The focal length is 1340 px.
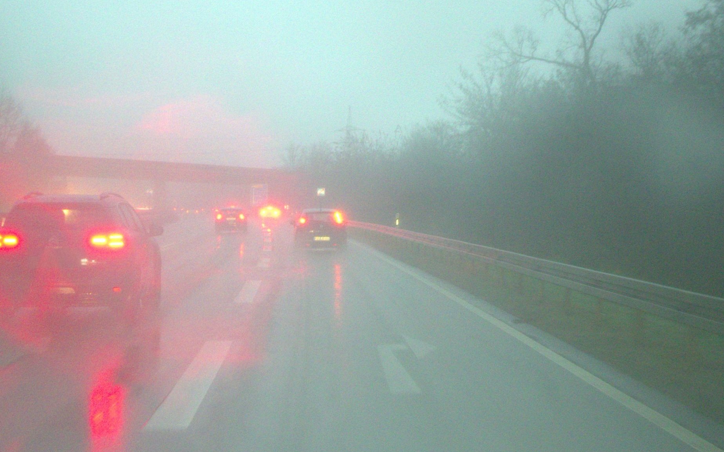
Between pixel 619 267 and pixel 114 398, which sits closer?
pixel 114 398

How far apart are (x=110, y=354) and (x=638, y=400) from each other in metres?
6.92

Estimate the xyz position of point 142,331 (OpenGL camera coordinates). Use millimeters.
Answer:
(-2514, -1205, -15393)

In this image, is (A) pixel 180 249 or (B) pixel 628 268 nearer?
(A) pixel 180 249

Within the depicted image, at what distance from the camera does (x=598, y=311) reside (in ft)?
65.0

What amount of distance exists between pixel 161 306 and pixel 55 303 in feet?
3.94

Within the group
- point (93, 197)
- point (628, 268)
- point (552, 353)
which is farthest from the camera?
point (628, 268)

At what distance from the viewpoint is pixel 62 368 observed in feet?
50.3

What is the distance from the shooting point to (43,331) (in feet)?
50.2

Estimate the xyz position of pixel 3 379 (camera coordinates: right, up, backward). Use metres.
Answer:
(-4.02, -1.71, -15.03)

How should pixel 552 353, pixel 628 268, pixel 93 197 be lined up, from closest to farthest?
pixel 552 353 < pixel 93 197 < pixel 628 268

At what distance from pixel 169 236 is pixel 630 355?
17.8ft

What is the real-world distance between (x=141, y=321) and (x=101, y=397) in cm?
97

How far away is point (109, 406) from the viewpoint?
15.2 meters

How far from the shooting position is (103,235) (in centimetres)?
1535

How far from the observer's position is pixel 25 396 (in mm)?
15101

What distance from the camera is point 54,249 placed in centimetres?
1521

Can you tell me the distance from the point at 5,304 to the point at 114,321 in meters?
1.23

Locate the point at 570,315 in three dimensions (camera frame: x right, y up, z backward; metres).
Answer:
(2.92, -1.25, -18.83)

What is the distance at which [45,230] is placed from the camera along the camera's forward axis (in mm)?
15234

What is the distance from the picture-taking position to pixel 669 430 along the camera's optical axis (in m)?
9.33

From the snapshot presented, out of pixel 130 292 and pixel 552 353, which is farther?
pixel 130 292

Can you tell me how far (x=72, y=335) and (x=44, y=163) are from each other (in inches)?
77.3
